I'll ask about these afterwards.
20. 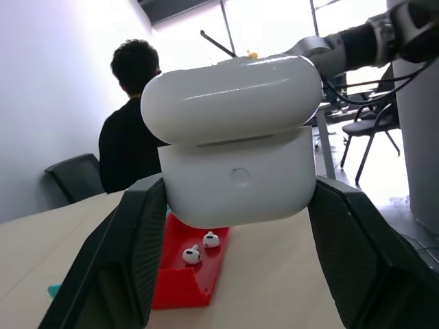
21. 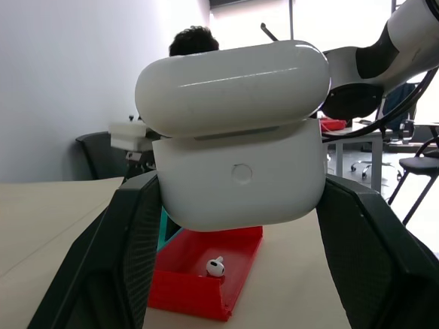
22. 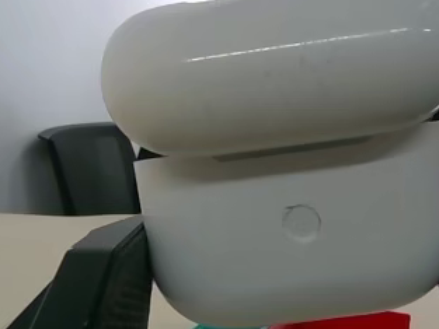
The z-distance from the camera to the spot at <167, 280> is 0.091m.
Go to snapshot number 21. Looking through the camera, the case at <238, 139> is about 0.086m away.
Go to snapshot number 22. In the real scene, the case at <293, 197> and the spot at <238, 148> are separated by 0.012m, point to point.
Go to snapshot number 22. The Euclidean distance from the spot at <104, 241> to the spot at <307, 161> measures 0.033m.
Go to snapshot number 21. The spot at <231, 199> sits 0.087m from the camera.
